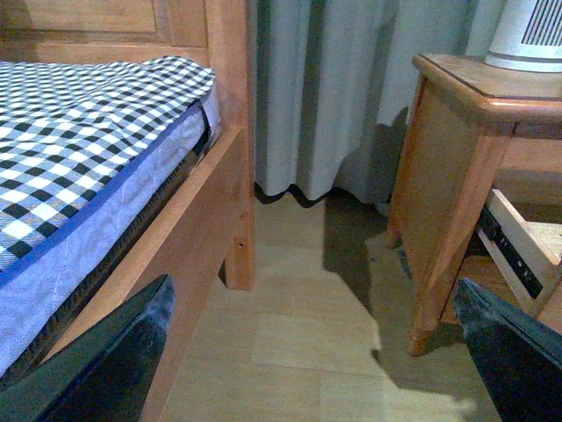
What's the approach distance from the fingertips to the checked mattress at (x=78, y=141), in centimeters? A rough figure will do. Approximately 18 cm.
Relative to my gripper, is the checked mattress at (x=78, y=141) on the left or the right? Left.
